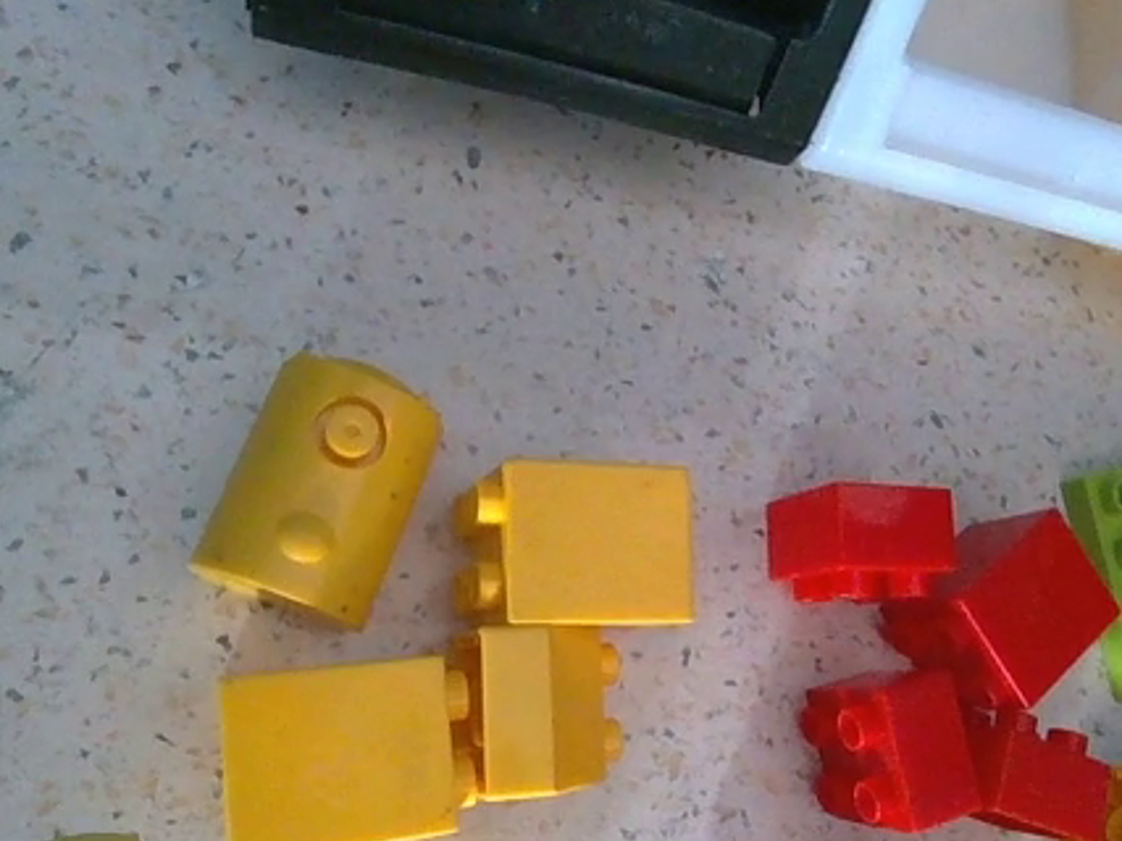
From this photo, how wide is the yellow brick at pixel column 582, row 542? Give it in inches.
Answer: 1.2 inches
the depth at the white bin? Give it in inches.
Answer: 12.0 inches
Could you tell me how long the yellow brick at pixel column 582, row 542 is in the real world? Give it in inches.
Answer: 1.8 inches
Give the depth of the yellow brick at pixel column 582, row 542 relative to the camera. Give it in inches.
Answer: 7.8 inches
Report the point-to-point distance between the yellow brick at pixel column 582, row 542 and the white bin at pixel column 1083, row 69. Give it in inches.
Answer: 9.0 inches
